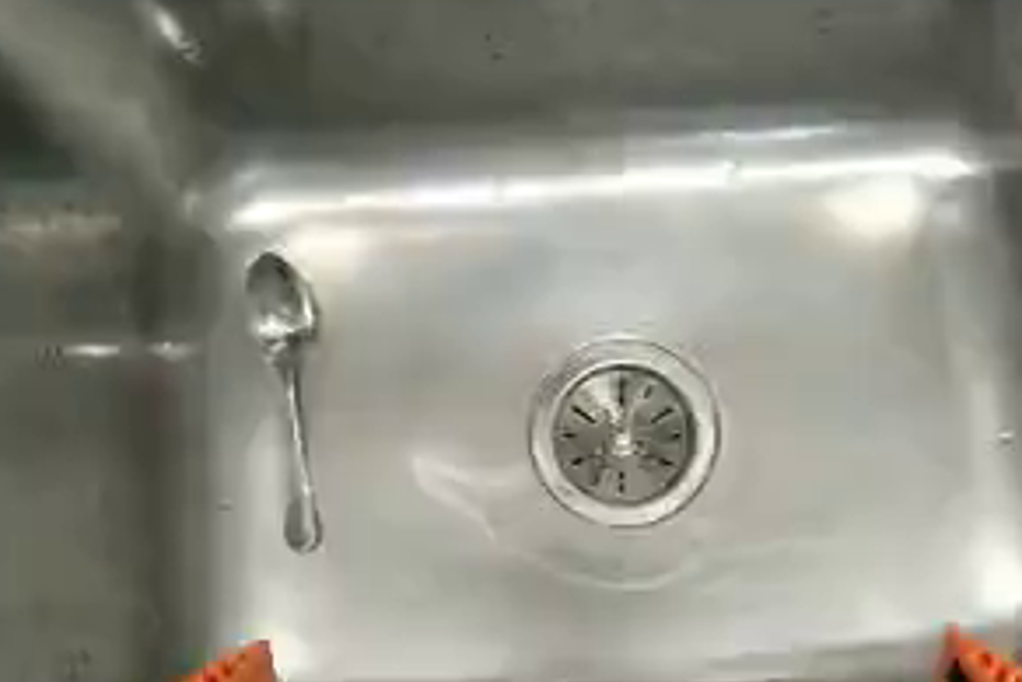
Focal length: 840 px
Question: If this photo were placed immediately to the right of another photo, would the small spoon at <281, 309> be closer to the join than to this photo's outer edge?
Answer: yes

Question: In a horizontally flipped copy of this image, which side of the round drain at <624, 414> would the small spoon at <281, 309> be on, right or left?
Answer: right

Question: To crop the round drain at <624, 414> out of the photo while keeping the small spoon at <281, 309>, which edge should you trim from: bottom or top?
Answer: bottom

